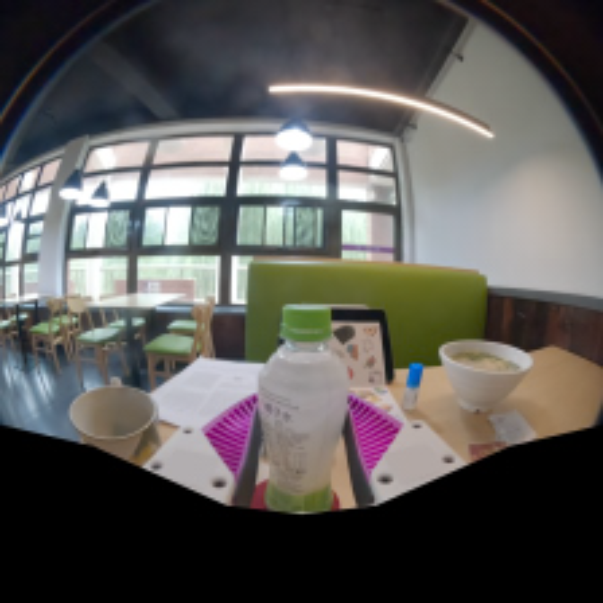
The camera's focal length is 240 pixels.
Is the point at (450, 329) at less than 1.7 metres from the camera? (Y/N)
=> Y
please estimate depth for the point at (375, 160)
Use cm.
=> Estimated at 299.4 centimetres.
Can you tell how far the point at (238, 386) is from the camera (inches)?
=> 17.4 inches.
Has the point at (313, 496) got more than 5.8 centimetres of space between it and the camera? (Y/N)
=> Y
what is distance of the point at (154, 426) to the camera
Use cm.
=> About 16.1 centimetres from the camera.
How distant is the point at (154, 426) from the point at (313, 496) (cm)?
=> They're about 15.2 centimetres apart.
